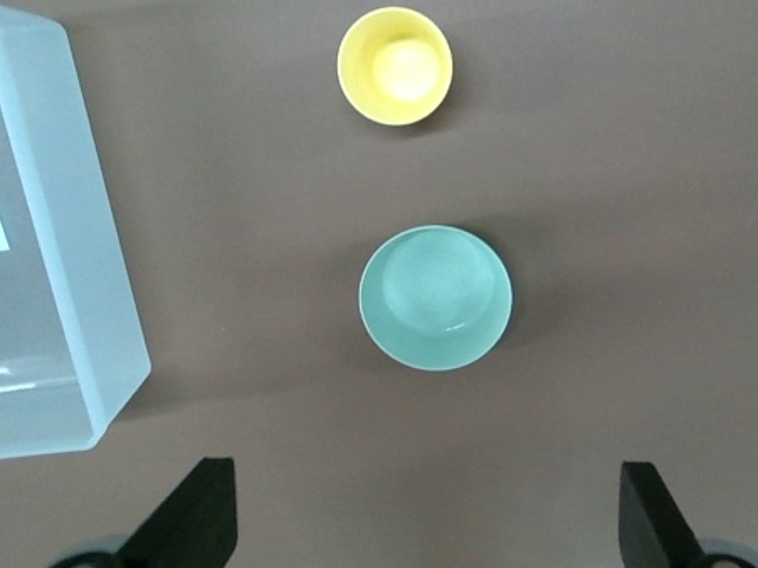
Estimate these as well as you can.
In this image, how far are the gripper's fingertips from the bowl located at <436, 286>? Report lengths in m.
0.391 m

